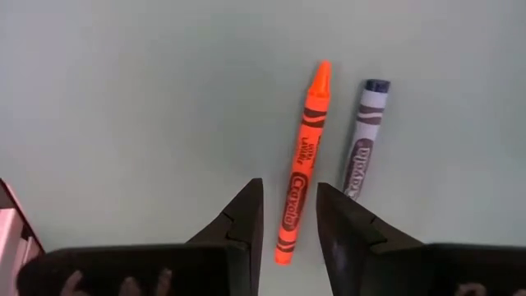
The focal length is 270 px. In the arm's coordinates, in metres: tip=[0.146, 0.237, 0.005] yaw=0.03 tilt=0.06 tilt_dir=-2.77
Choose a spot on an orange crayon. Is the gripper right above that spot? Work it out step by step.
Orange crayon: at (306, 148)
Spot straight below the gripper: (292, 189)
Error right in the picture ≈ 0.005 m
Error up in the picture ≈ 0.019 m
Picture right, in the arm's axes = (cos(yaw), sin(yaw)) = (cos(0.03), sin(0.03)) = (1.000, 0.030)
Picture up, in the arm's axes = (-sin(yaw), cos(yaw)) = (-0.030, 1.000)
Move = error right * picture right + error up * picture up = 0.005 * (1.000, 0.030) + 0.019 * (-0.030, 1.000) = (0.004, 0.019) m
New position = tip + move = (0.146, 0.237) + (0.004, 0.019) = (0.150, 0.256) m
Distance to move = sqrt(0.004^2 + 0.019^2) = 0.019 m
Lined up (within 0.02 m)? 0.019 < 0.02, so yes
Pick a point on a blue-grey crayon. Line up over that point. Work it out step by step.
Blue-grey crayon: at (361, 152)
Spot straight below the gripper: (292, 189)
Error right in the picture ≈ 0.026 m
Error up in the picture ≈ 0.018 m
Picture right, in the arm's axes = (cos(yaw), sin(yaw)) = (cos(0.03), sin(0.03)) = (1.000, 0.030)
Picture up, in the arm's axes = (-sin(yaw), cos(yaw)) = (-0.030, 1.000)
Move = error right * picture right + error up * picture up = 0.026 * (1.000, 0.030) + 0.018 * (-0.030, 1.000) = (0.025, 0.019) m
New position = tip + move = (0.146, 0.237) + (0.025, 0.019) = (0.171, 0.256) m
Distance to move = sqrt(0.025^2 + 0.019^2) = 0.031 m
Lined up to begin with (within 0.02 m)? 0.031 >= 0.02, so no
